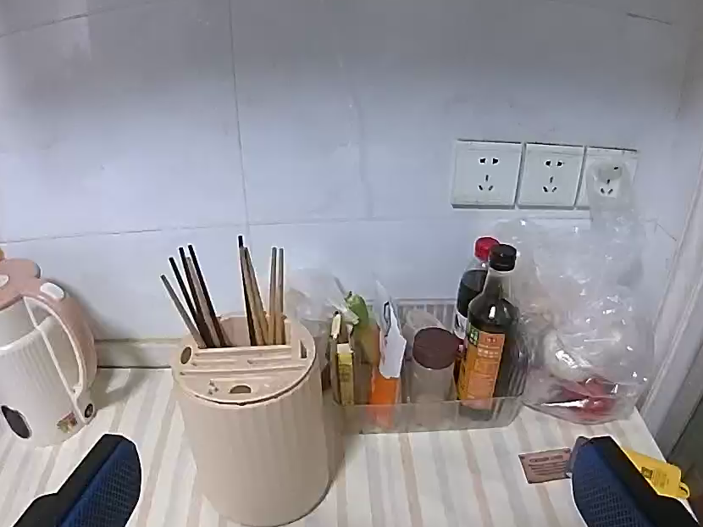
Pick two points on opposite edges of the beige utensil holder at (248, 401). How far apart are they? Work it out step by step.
Physical size ≈ 13.1 cm
Opposite edges: (185, 428), (322, 413)
Size in pixels = √((322 - 185)² + (428 - 413)²) = 138 px
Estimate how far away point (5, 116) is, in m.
0.521
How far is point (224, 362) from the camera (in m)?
0.465
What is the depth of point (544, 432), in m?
0.636
